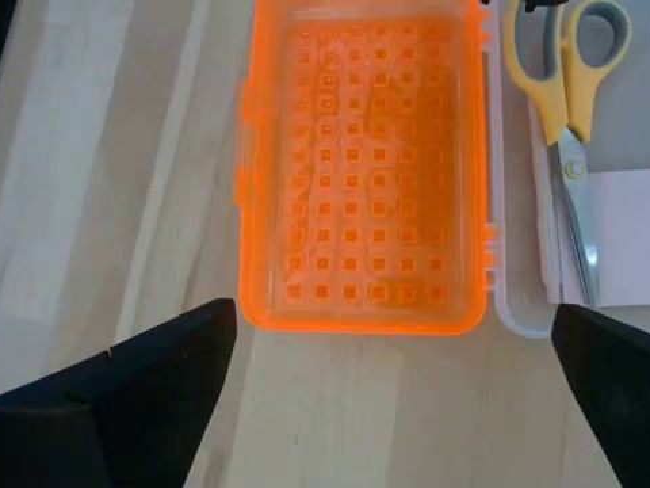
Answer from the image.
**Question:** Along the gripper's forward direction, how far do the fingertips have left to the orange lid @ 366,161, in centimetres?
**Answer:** It's 18.2 cm.

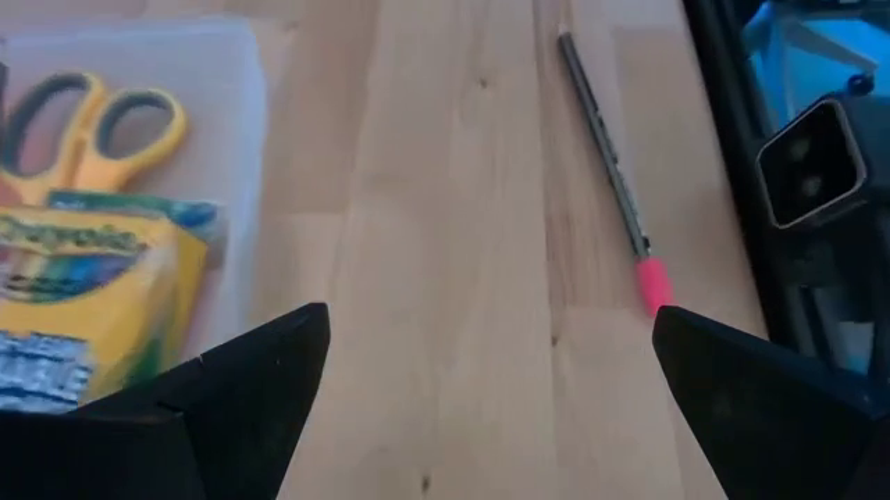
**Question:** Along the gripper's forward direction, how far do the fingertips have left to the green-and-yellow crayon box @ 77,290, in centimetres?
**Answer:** It's 3.9 cm.

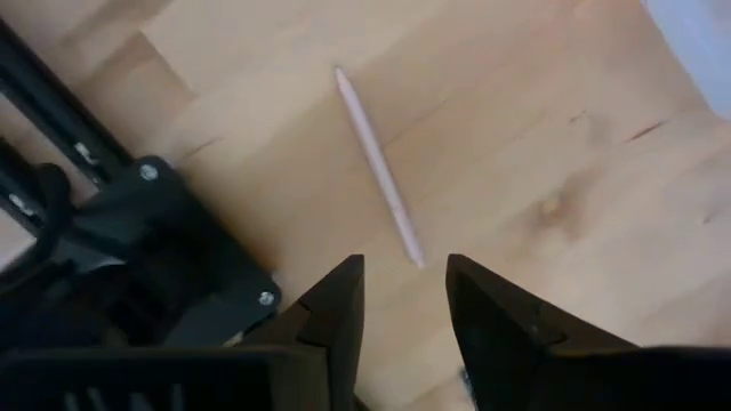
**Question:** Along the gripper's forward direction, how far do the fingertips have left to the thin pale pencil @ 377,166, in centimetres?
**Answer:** It's 14.3 cm.

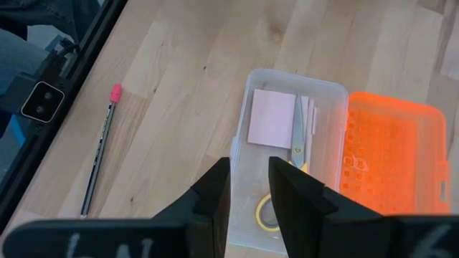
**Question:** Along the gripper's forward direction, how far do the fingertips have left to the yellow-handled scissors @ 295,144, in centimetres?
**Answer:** It's 19.5 cm.

